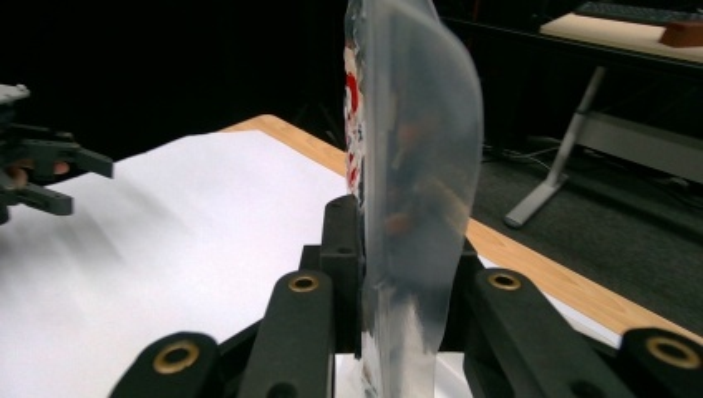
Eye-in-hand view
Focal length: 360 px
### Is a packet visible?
Yes

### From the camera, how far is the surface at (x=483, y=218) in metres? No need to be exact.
1.5 metres

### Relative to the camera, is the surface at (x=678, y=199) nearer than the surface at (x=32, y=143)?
No

